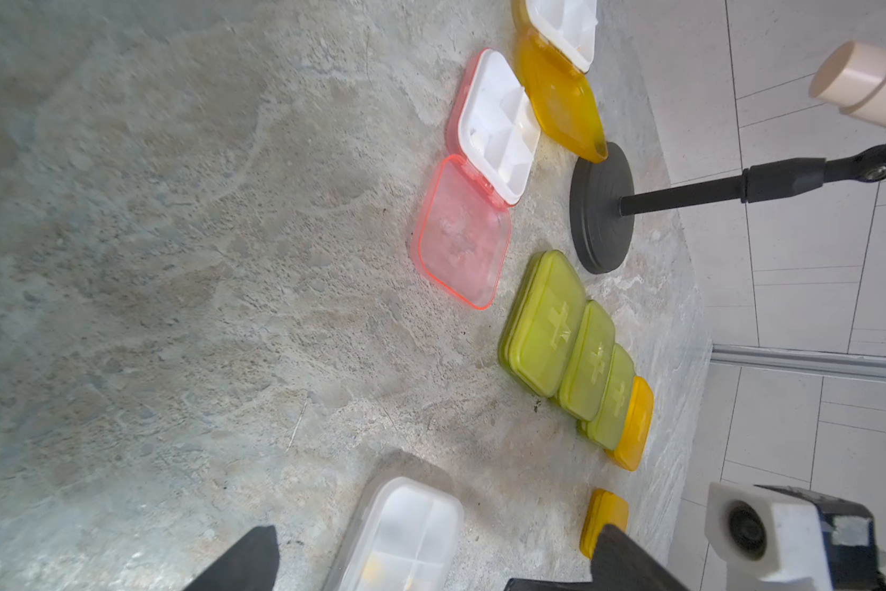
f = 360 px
Question: Does the black stand @ x=606, y=205 appear on the left or right relative to the tool tip?
Answer: right

Question: How much do I need to move up or down, in my own frame, to center the gripper on the pink lid @ x=461, y=233?
Answer: up: 41 millimetres

Question: side-to-side offset of the pink lid @ x=461, y=233 from fingertips
Answer: right: 17 millimetres

Question: Find the gripper-frame vertical offset from the pointing axis to the black stand @ x=606, y=205.
Answer: up: 41 millimetres

Question: What's the along-axis gap between the gripper tips and the black stand @ x=606, y=205?
Answer: 273 millimetres

